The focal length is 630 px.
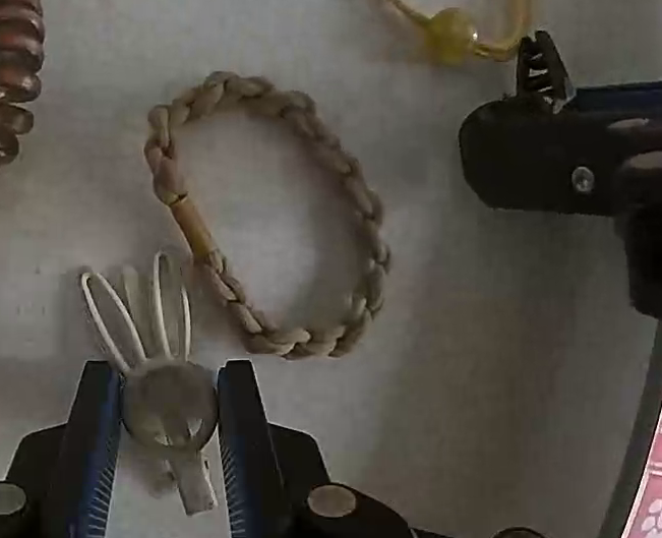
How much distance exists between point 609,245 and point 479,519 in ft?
0.250

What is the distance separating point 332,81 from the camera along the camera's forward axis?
0.137 metres

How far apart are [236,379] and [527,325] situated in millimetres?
79

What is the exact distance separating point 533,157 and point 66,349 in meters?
0.103

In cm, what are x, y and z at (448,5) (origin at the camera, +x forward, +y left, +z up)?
(14.7, -3.2, 6.4)

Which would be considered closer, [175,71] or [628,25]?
[175,71]

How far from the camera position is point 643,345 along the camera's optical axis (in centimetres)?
13.8

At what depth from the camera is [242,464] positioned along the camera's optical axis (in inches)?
3.55

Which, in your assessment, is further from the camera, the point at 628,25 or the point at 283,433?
the point at 628,25

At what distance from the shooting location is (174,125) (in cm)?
12.4

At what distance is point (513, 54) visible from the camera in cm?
14.9

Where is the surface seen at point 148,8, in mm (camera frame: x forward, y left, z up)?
(124, 38, 57)

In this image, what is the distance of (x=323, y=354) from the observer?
0.133 m

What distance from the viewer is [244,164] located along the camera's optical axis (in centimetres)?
13.1

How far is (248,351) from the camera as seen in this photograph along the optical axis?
131 millimetres

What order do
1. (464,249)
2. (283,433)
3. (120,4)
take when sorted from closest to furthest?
(283,433) < (120,4) < (464,249)

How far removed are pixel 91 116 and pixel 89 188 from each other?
0.051ft

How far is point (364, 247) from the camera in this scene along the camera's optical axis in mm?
139

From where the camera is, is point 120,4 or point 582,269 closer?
point 120,4

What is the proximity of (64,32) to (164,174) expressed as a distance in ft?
0.131

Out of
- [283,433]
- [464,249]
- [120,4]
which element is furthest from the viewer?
[464,249]

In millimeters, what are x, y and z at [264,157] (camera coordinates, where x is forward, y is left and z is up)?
(132, 14, 24)

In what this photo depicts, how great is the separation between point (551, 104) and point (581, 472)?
8.9 centimetres
